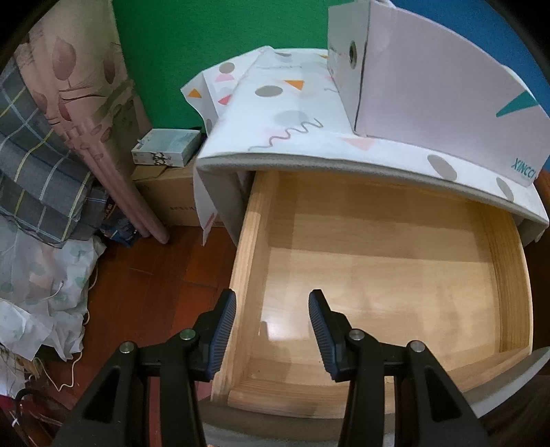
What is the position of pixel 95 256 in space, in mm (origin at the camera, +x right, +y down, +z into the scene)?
(-631, 74, 558)

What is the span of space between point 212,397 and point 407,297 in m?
0.235

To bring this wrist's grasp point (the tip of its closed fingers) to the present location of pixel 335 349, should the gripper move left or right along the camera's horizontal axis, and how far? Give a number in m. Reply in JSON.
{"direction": "right", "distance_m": 0.025}

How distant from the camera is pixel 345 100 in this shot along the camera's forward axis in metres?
0.158

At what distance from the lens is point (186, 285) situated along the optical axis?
57.0 cm

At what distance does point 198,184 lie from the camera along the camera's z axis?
0.195 meters

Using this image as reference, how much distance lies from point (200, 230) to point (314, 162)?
1.918 ft

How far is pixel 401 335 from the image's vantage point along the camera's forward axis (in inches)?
7.52

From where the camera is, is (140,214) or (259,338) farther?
(140,214)

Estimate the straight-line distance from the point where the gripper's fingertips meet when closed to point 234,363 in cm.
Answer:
7.0

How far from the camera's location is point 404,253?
0.239 metres

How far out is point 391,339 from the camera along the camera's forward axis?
0.191 meters

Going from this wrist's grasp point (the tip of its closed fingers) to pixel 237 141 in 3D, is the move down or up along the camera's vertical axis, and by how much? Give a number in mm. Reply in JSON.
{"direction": "up", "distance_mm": 109}

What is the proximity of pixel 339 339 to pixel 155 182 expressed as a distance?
1.798 feet

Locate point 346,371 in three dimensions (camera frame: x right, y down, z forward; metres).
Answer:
(0.027, 0.050, 0.062)

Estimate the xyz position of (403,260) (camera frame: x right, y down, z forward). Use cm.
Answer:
(17.2, 3.2, 23.5)

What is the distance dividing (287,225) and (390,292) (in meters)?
0.156

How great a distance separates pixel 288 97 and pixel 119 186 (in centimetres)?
40.2

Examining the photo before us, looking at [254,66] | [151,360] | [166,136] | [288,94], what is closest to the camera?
[151,360]

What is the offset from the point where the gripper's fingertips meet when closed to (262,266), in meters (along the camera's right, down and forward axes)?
(-0.009, -0.002, 0.089)

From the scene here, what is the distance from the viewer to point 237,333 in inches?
5.83

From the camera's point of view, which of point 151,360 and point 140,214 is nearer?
point 151,360

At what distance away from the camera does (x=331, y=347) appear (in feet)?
0.237

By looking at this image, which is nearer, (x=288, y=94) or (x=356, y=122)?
(x=356, y=122)

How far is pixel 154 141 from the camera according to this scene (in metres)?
0.491

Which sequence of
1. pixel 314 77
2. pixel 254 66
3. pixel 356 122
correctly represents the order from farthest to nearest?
1. pixel 254 66
2. pixel 314 77
3. pixel 356 122

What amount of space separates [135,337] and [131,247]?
33.5 centimetres
